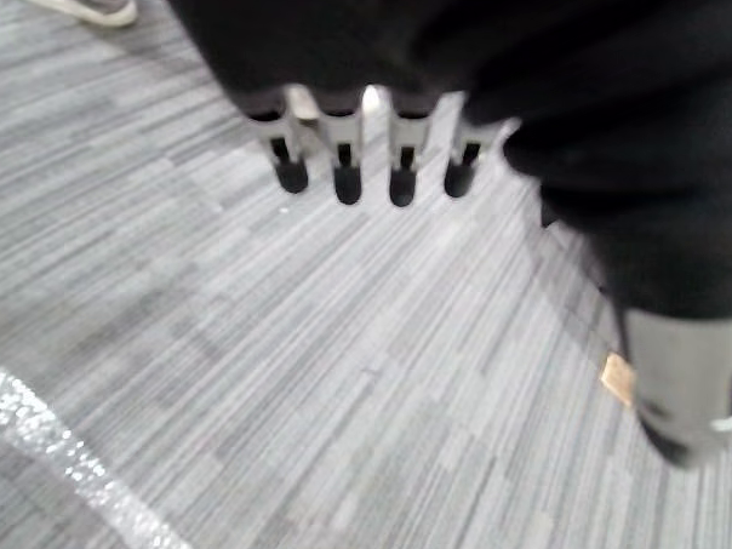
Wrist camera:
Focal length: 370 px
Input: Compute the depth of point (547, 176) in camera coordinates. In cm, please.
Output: 7.4 cm.
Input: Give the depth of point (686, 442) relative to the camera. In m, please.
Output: 0.122 m.
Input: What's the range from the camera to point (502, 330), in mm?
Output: 705 mm.
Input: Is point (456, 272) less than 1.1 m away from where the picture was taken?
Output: Yep.
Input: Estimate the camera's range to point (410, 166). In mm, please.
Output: 152 mm.
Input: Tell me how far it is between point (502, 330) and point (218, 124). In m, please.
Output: 0.634 m.
